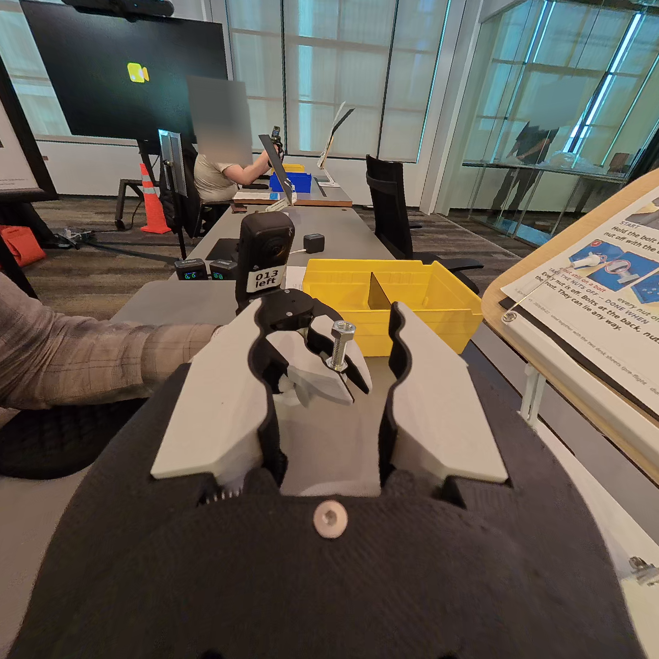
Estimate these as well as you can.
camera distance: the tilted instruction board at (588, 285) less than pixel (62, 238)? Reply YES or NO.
YES

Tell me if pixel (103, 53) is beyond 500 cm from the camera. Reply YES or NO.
NO

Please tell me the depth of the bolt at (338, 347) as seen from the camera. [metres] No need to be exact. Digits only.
0.21

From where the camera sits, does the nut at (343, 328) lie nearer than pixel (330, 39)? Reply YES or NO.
YES

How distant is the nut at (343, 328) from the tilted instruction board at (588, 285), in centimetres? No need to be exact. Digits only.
23

